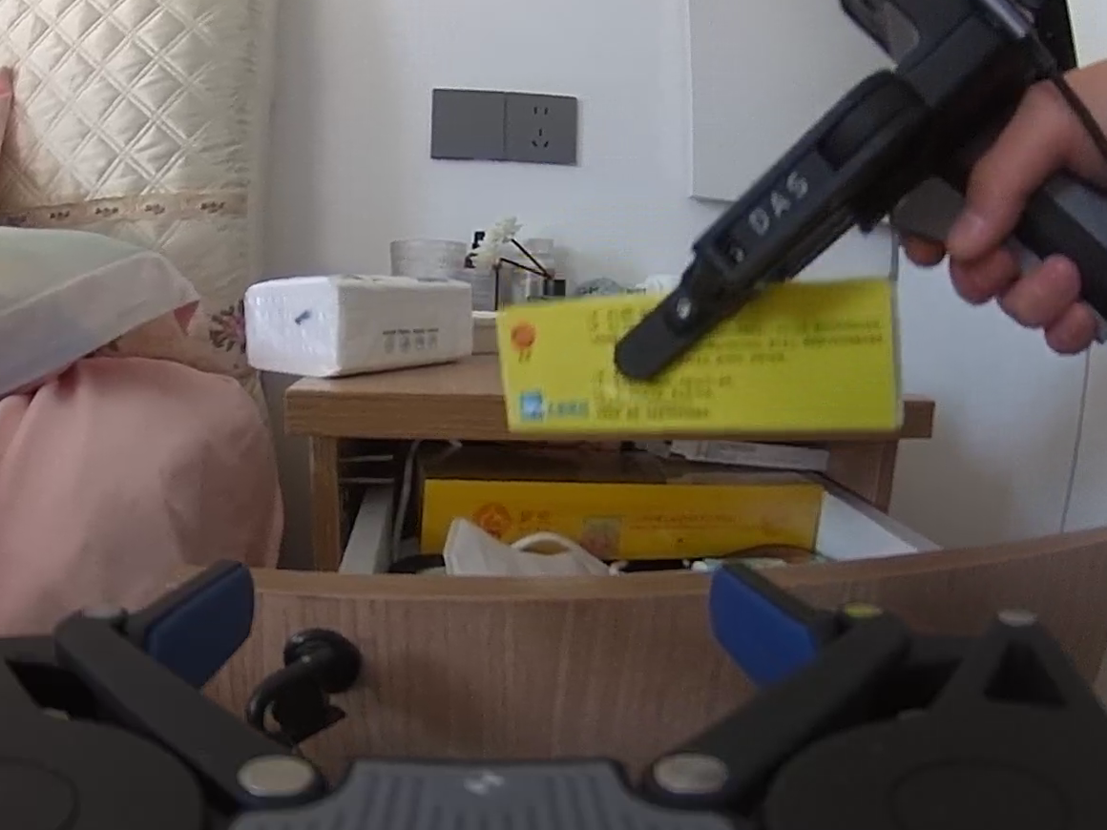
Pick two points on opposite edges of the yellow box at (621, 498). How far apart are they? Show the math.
Real size ≈ 6.7 cm
Endpoints: (621, 558), (622, 454)
Apparent size = sqrt((622 - 621)^2 + (558 - 454)^2) = 104 px
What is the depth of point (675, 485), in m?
0.417
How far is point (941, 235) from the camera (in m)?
0.199
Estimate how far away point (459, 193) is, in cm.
77.7
